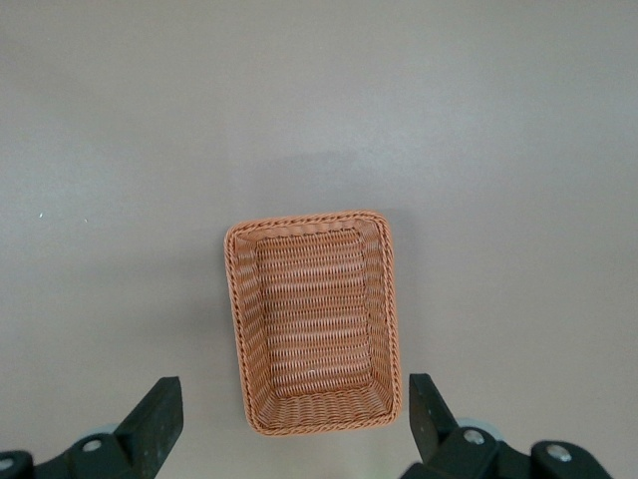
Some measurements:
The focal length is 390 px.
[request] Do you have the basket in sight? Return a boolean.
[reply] true
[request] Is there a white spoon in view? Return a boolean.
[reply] false
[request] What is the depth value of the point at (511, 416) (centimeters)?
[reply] 66.1 centimetres
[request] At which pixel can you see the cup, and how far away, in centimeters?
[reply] not in the image
